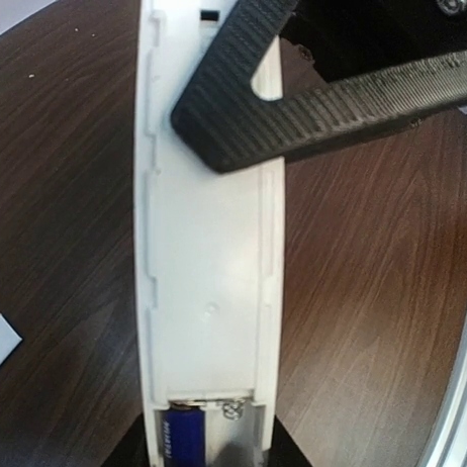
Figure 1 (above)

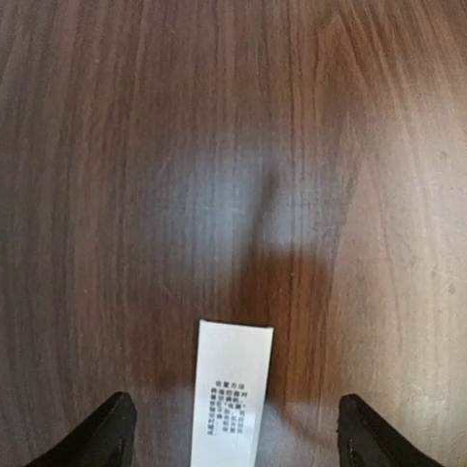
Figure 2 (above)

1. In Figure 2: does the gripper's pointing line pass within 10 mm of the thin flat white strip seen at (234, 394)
no
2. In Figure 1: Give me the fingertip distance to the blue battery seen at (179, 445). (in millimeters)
The blue battery seen at (179, 445) is 26 mm away.
